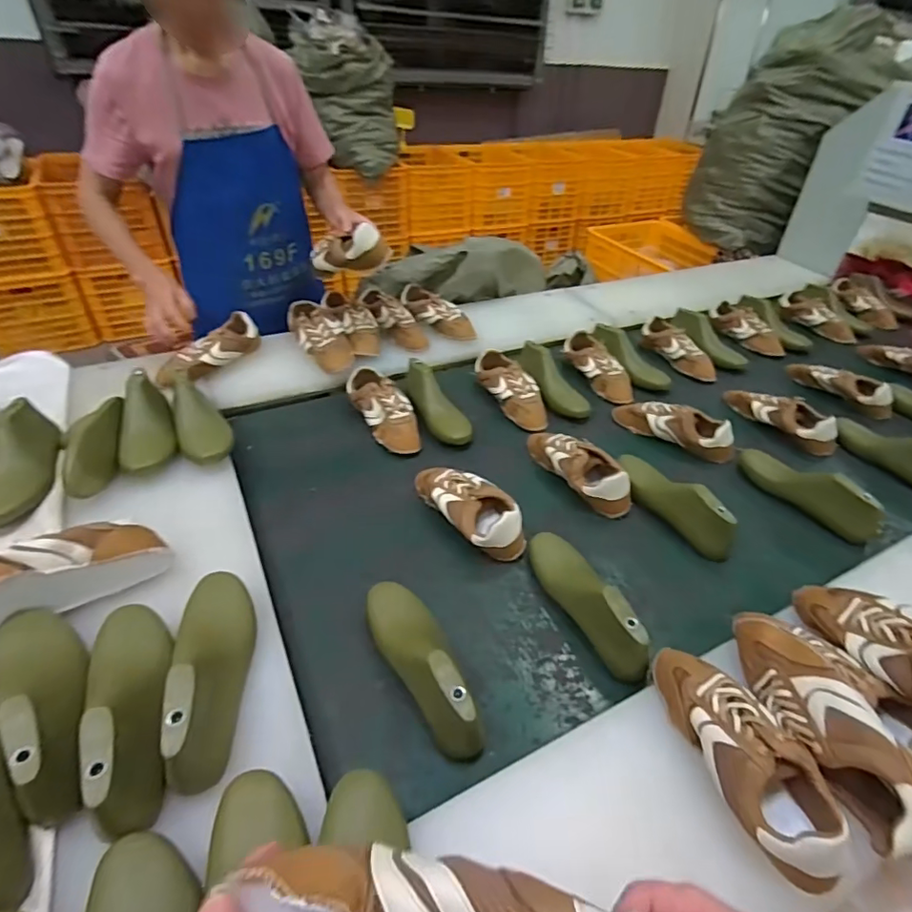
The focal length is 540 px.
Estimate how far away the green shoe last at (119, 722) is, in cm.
56.4
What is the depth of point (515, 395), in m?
1.14
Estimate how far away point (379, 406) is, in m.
1.05
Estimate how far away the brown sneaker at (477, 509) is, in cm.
89.2
